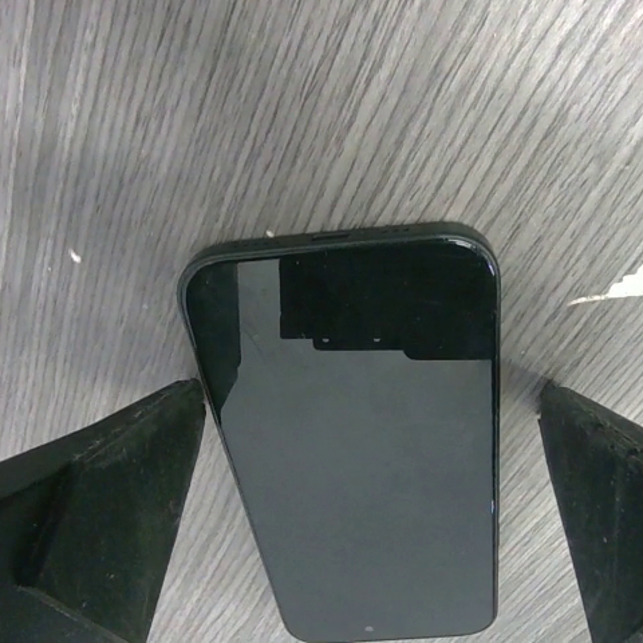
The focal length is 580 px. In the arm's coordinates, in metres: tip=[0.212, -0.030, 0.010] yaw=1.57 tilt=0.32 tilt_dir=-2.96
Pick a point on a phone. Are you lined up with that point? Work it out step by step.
Phone: pixel (343, 320)
Where the gripper would land: (368, 394)
Gap right in the image: about -0.005 m
Gap up in the image: about 0.025 m
Image right, in the arm's axes = (cos(yaw), sin(yaw)) = (cos(1.57), sin(1.57)) = (0.001, 1.000)
Image up, in the arm's axes = (-sin(yaw), cos(yaw)) = (-1.000, 0.001)
Move = gap right * image right + gap up * image up = -0.005 * (0.001, 1.000) + 0.025 * (-1.000, 0.001) = (-0.025, -0.005) m
Goal = tip + move = (0.212, -0.030) + (-0.025, -0.005) = (0.187, -0.035) m
Distance to move = sqrt((-0.025)^2 + (-0.005)^2) = 0.025 m
Lined up (within 0.02 m)? 0.025 >= 0.02, so no
